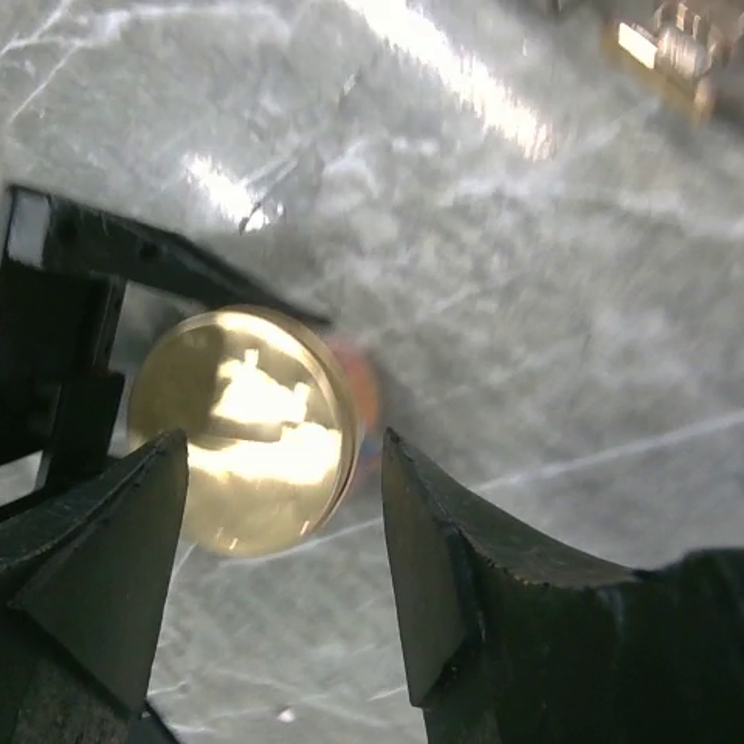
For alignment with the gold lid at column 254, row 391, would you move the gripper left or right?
left

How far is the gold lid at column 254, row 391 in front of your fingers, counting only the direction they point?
1.6 in

